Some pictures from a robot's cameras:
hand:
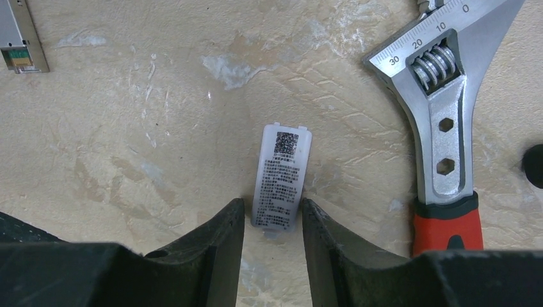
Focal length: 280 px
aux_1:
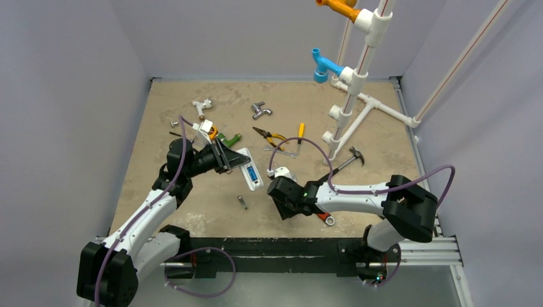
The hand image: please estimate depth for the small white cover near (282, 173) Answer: That's 0.144 meters.
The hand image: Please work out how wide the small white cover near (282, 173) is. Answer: roughly 0.025 meters
